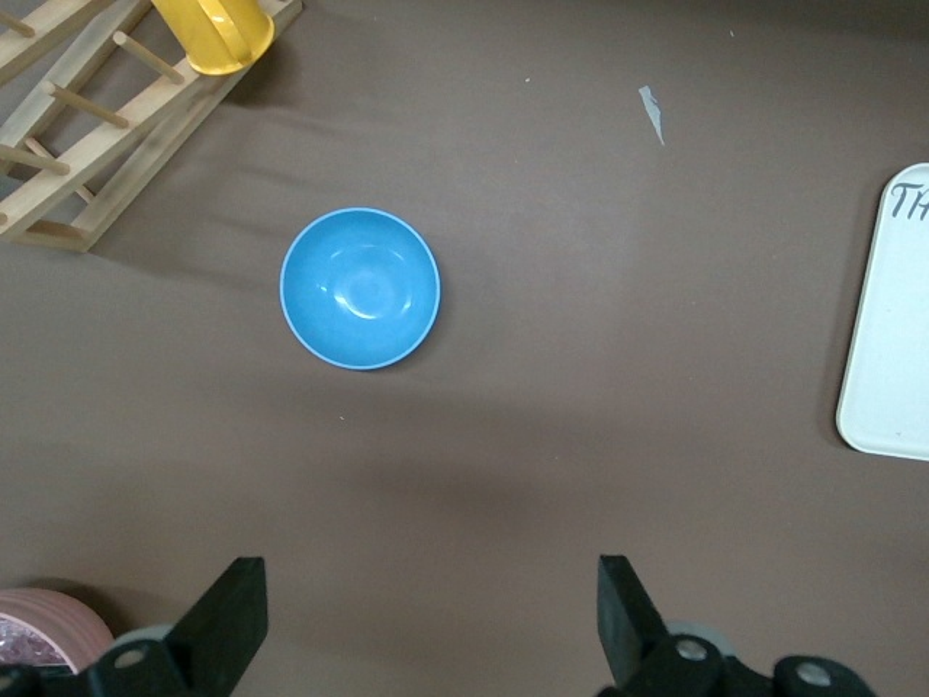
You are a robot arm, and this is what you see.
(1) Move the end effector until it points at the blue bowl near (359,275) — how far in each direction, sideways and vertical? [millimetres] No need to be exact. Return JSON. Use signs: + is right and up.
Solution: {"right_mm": -90, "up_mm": 104}
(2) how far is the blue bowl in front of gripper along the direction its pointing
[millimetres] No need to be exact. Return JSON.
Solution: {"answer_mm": 355}
